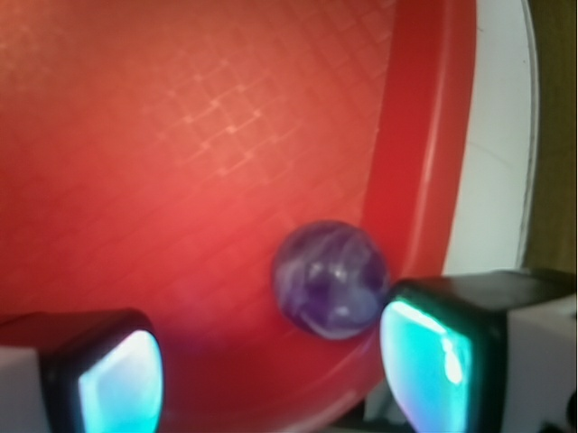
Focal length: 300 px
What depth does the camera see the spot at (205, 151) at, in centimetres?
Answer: 8.1 centimetres
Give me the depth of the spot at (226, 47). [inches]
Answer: 3.3 inches
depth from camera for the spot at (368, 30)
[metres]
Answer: 0.088 metres
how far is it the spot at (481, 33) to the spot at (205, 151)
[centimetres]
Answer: 10.4 centimetres
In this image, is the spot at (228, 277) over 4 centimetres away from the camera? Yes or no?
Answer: yes
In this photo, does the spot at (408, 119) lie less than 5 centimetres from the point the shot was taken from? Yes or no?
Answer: no
